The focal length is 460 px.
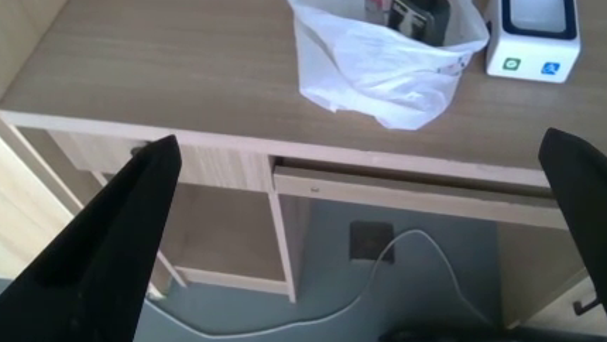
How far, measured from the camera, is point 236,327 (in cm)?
107.3

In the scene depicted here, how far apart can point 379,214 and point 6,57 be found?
89.8 centimetres

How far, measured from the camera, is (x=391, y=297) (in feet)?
3.605

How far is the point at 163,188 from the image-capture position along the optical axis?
0.119 metres

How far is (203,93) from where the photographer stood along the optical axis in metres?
0.548

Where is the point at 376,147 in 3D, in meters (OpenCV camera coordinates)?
(0.077, -0.024, 0.500)

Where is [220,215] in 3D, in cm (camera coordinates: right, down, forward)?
(-19.3, 10.4, 110.9)

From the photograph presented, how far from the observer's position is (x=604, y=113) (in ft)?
1.713

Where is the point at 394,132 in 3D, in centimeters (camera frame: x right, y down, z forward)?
(9.9, -4.2, 51.2)

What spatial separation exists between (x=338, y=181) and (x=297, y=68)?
0.481ft

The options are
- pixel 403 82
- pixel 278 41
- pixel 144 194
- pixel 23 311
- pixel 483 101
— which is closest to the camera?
pixel 23 311

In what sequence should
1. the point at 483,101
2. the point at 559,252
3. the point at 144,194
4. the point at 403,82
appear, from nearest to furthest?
the point at 144,194 < the point at 403,82 < the point at 483,101 < the point at 559,252

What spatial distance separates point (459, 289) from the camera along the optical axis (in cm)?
110.4

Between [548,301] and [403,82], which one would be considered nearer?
[403,82]

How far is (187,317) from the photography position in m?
1.090

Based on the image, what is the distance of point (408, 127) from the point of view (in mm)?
492

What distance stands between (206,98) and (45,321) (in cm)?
48.3

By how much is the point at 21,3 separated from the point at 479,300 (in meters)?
1.034

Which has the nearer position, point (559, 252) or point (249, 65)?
point (249, 65)

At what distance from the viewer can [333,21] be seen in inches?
18.66

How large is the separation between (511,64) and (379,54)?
17.9cm

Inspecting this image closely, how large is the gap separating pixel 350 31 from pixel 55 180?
1.533 feet

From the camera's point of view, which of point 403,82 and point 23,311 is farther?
point 403,82
